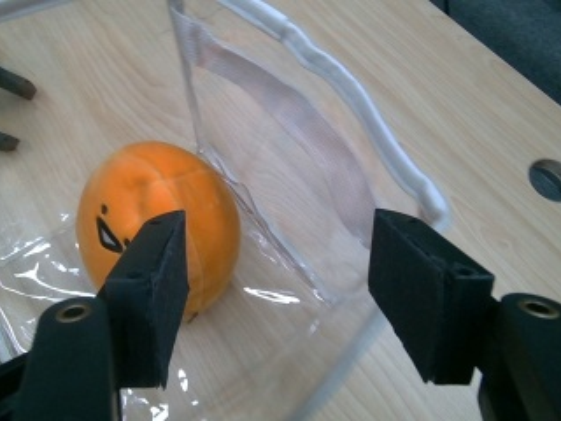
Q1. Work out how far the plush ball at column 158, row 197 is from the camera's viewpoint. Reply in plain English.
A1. The camera sees the plush ball at column 158, row 197 at a depth of 22.1 centimeters.

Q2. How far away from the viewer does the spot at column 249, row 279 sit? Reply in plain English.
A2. Seen from the camera, the spot at column 249, row 279 lies at a depth of 33.6 centimeters.

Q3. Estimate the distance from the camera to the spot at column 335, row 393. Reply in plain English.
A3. The distance between the lens and the spot at column 335, row 393 is 30.9 centimeters.

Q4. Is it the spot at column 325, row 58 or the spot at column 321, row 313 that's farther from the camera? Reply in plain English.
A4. Checking the spot at column 325, row 58 against the spot at column 321, row 313, the farther from the camera turns out to be the spot at column 321, row 313.

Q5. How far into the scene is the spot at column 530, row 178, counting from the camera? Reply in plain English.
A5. The distance from the camera to the spot at column 530, row 178 is 41.0 centimeters.

